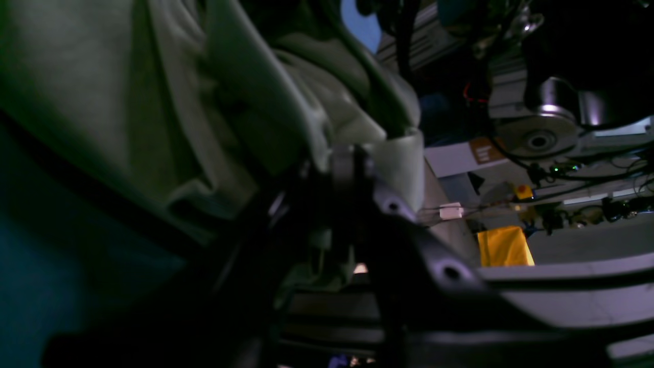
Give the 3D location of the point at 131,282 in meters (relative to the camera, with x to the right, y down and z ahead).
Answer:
(-0.082, 0.039, 0.113)

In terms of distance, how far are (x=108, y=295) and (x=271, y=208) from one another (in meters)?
0.08

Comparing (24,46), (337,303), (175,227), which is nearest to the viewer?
(24,46)

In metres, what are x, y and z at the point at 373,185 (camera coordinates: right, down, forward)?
(0.014, 0.000, 0.093)

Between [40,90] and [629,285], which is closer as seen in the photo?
[40,90]

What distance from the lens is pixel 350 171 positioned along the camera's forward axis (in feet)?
0.34

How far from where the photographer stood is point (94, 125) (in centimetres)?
10.0

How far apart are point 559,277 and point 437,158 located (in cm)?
322.0

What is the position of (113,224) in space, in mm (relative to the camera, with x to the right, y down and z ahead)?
(-89, 15, 112)

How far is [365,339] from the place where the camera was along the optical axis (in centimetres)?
22.3

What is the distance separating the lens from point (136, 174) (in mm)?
110

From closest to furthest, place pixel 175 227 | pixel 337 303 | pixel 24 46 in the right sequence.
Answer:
1. pixel 24 46
2. pixel 175 227
3. pixel 337 303

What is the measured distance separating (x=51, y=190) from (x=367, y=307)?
0.22 meters

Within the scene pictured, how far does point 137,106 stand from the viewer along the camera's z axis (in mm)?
110

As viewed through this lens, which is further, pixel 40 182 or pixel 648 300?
pixel 648 300

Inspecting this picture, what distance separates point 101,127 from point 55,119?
0.041 feet

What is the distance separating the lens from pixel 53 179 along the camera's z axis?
0.10m

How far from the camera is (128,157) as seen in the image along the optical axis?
0.11m

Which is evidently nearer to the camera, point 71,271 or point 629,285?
point 71,271

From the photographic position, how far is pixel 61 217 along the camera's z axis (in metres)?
0.10

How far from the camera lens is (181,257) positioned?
12.3 cm

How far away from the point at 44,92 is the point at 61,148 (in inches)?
0.80

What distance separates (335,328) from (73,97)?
0.23 metres
